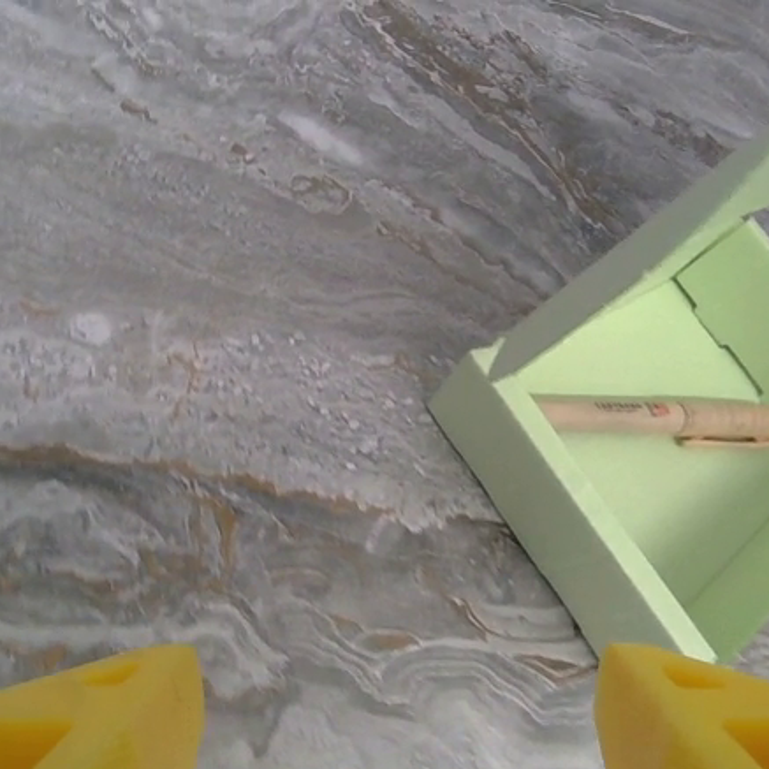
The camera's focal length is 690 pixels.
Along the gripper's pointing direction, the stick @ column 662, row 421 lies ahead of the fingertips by 15.2 cm.
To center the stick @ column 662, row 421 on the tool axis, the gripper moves 9.3 cm to the right and 3.2 cm down.
